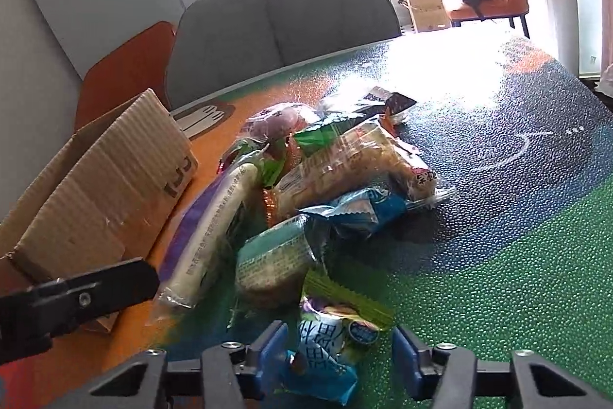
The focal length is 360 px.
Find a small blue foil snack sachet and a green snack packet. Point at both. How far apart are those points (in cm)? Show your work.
Small blue foil snack sachet: pixel (339, 327), depth: about 15.3 cm
Green snack packet: pixel (317, 136), depth: about 23.6 cm
Gap in the image plane: about 10.9 cm
Depth gap = 23.6 - 15.3 = 8.3 cm
Distance = sqrt(gap in the image plane^2 + depth gap^2) = sqrt(10.9^2 + 8.3^2) = 13.7 cm
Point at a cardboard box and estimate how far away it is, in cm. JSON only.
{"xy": [99, 206], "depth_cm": 21.9}
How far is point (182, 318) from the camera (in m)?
0.217
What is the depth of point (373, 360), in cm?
16.1
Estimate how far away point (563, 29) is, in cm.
125.1
